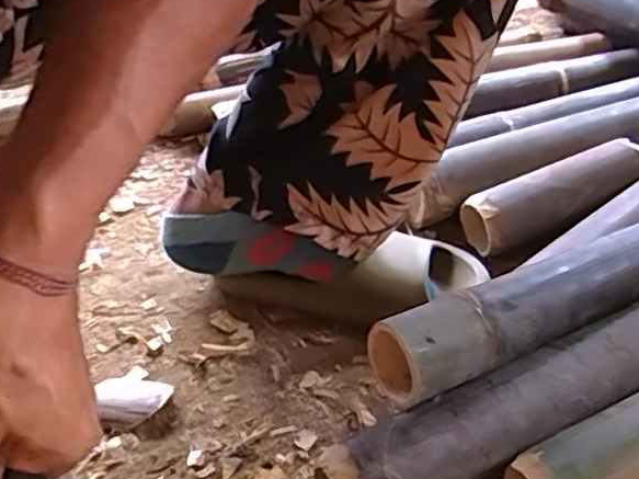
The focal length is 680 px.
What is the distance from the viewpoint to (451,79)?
18.87 inches

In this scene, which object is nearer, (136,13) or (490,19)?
(136,13)

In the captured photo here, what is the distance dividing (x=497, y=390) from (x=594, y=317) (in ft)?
0.340

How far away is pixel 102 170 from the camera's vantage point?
28.2cm

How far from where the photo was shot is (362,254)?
0.527 meters

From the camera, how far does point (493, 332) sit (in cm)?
41.3

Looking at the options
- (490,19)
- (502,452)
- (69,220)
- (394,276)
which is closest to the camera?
(69,220)

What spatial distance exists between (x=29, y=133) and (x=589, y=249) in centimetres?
36.6

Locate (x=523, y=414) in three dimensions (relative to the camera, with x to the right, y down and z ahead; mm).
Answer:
(127, 109, 406)

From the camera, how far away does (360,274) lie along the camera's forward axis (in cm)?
56.2

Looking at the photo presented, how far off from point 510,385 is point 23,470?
272mm

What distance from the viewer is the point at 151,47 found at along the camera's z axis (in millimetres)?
295

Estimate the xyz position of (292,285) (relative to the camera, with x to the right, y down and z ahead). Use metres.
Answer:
(-0.020, 0.040, 0.587)

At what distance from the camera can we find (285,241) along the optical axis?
0.547m

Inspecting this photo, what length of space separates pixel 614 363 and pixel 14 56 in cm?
42.1

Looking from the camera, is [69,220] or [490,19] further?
[490,19]

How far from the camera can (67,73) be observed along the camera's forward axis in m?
0.290

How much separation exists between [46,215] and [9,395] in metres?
0.065

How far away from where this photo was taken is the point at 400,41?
0.499 metres

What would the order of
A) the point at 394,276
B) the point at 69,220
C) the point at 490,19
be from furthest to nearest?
the point at 394,276, the point at 490,19, the point at 69,220

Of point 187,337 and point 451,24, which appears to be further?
point 187,337

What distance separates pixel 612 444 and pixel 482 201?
27.5 centimetres

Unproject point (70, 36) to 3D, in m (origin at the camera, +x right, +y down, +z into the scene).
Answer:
(-0.098, -0.082, 0.305)
